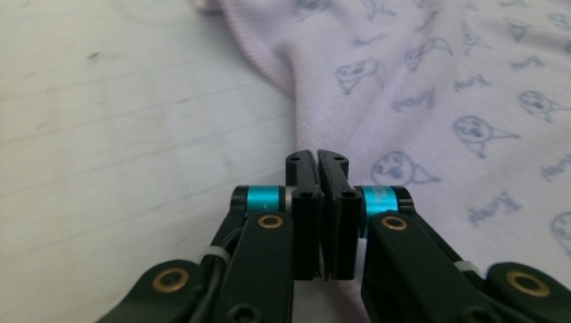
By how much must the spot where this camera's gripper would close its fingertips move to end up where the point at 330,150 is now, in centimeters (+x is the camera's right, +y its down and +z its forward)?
(0.8, -1.2, 0.2)

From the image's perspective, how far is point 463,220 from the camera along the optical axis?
12.1 cm

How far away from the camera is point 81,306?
87mm

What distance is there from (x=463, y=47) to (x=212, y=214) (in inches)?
7.53

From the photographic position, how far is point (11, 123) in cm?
11.6

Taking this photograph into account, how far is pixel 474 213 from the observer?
0.12 meters

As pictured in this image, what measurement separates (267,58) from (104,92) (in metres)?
0.08

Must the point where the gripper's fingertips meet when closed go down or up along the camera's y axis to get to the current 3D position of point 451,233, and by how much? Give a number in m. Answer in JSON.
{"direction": "down", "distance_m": 0.022}

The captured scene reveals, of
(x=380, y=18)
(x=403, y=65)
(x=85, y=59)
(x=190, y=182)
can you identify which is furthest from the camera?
(x=380, y=18)

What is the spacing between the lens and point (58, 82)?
0.426 feet

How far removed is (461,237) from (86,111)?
0.16 m

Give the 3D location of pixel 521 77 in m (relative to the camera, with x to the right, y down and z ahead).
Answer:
(0.148, -0.053, 0.182)

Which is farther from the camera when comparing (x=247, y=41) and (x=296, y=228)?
(x=247, y=41)

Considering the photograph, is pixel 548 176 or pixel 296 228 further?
pixel 548 176

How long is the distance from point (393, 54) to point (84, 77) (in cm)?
16.4

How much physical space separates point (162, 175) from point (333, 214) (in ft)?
0.23

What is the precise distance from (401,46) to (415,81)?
30 millimetres

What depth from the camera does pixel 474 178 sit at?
134 mm

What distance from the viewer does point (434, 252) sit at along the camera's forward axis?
6.0 cm

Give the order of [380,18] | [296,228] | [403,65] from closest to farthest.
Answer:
1. [296,228]
2. [403,65]
3. [380,18]

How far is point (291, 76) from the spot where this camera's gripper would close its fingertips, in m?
0.06

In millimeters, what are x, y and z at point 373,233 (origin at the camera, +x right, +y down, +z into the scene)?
(21, 17, 70)

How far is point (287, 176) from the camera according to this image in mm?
96

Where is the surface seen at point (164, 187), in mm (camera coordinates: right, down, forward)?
(-46, 10, 110)

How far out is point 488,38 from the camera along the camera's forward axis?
0.662 ft

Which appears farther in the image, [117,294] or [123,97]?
[123,97]

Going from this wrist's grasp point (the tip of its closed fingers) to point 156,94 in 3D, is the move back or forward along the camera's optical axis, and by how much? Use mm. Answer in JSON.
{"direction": "forward", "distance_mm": 21}
